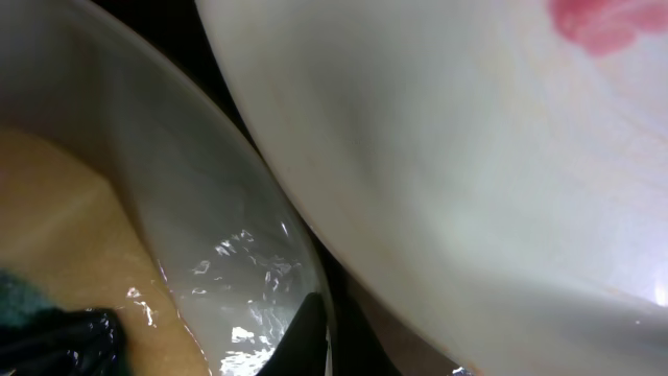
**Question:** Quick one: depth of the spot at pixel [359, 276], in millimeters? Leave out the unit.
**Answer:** 94

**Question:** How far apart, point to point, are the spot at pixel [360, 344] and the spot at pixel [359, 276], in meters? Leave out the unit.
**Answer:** 0.030

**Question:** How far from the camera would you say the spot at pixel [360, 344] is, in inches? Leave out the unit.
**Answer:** 2.6

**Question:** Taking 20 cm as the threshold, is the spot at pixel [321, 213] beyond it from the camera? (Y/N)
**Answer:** N

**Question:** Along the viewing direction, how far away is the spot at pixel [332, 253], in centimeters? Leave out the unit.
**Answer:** 9.3

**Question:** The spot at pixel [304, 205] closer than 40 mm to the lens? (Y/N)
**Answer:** N

